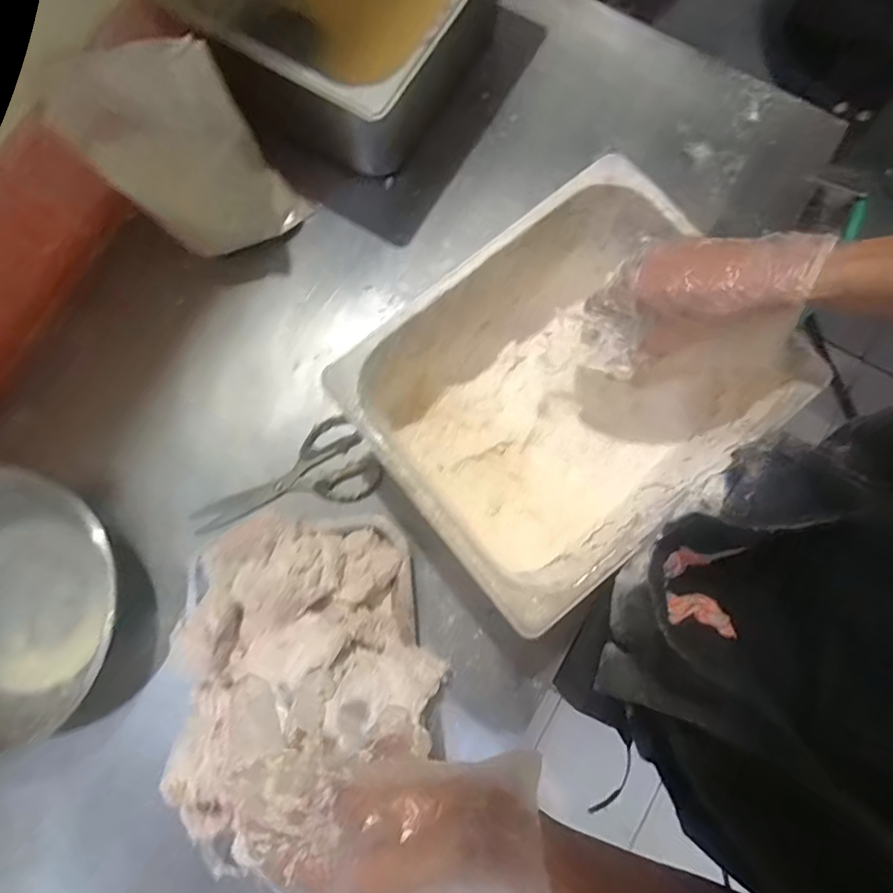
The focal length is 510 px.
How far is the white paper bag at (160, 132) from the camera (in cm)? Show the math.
Endpoints: (102, 49), (234, 252)
True size ≈ 22.8 cm
Size in pixels = √((234 - 102)² + (252 - 49)²) = 242 px
Depth = focal length × true size / size in pixels = 510 × 22.8 / 242 = 48.0 cm
